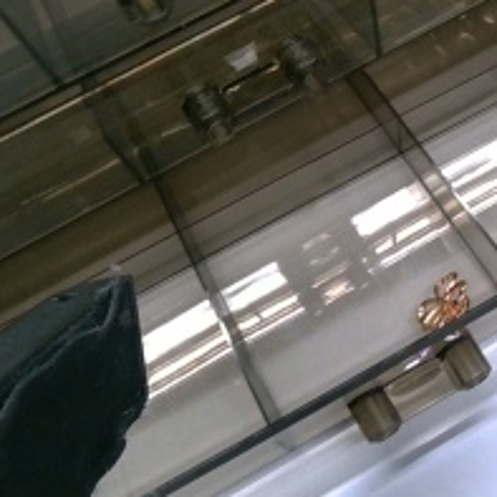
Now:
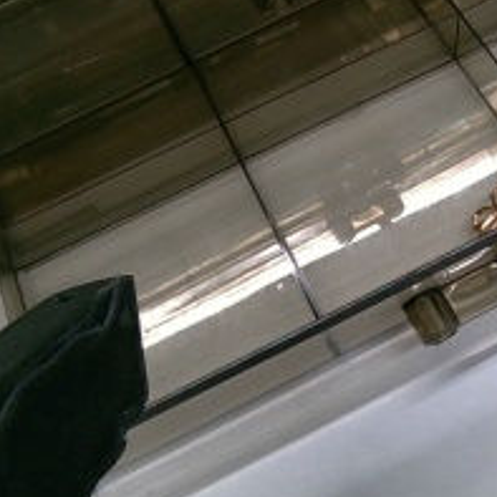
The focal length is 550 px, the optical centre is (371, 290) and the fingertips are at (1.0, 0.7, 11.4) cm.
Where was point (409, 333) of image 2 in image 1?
[354, 429]
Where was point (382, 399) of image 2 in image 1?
[335, 492]
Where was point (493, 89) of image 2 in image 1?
[434, 180]
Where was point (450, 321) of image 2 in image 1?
[391, 420]
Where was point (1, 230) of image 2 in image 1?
out of view
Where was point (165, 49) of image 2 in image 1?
[130, 166]
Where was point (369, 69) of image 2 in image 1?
[319, 168]
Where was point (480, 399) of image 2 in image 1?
[429, 487]
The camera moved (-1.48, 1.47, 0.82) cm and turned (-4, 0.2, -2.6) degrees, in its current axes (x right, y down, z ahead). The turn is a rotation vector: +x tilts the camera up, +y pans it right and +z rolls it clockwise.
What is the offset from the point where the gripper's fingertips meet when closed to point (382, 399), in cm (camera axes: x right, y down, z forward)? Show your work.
Same point in image 1: (335, 492)
Lens distortion: small
Without the rotation = (335, 492) rotated by (4, -0.2, 2.6) degrees = (326, 448)
Disparity in x = 326 − 382 = -56 px
Pixels from centre = 326 − 371 = -45 px
Depth = (focal length × move right − pixels from centre × move ahead) / disparity = (550 × (-1.48) − (-45) × 0.82) / (-56) = (-814 − (-36.9)) / (-56) = -777.1 / (-56) = 13.9 cm
Right of the camera = (x − centre x) × depth / focal length = (382 − 371) × 13.9 / 550 = 0.3 cm
Down from the camera = (y − centre y) × depth / focal length = (399 − 290) × 13.9 / 550 = 2.8 cm
From the fingertips = (right, down, depth) − fingertips = (0.3, 2.8, 13.9) − (1.0, 0.7, 11.4) = (-0.7, 2.1, 2.5) cm
If I closed now, would that point be between the fingertips? no
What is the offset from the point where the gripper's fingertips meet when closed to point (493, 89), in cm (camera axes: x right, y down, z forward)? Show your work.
Same point in image 1: (434, 180)
Lens distortion: small
Without the rotation = (434, 180) rotated by (4, -0.2, 2.6) degrees = (439, 143)
Disparity in x = 439 − 493 = -54 px
Pixels from centre = 439 − 371 = 68 px
Depth = (focal length × move right − pixels from centre × move ahead) / disparity = (550 × (-1.48) − 68 × 0.82) / (-54) = (-814 − 55.76) / (-54) = -869.76 / (-54) = 16.1 cm
Right of the camera = (x − centre x) × depth / focal length = (493 − 371) × 16.1 / 550 = 3.6 cm
Down from the camera = (y − centre y) × depth / focal length = (89 − 290) × 16.1 / 550 = -5.9 cm
From the fingertips = (right, down, depth) − fingertips = (3.6, -5.9, 16.1) − (1.0, 0.7, 11.4) = (2.6, -6.6, 4.7) cm
If I closed now, would that point be between the fingertips? no
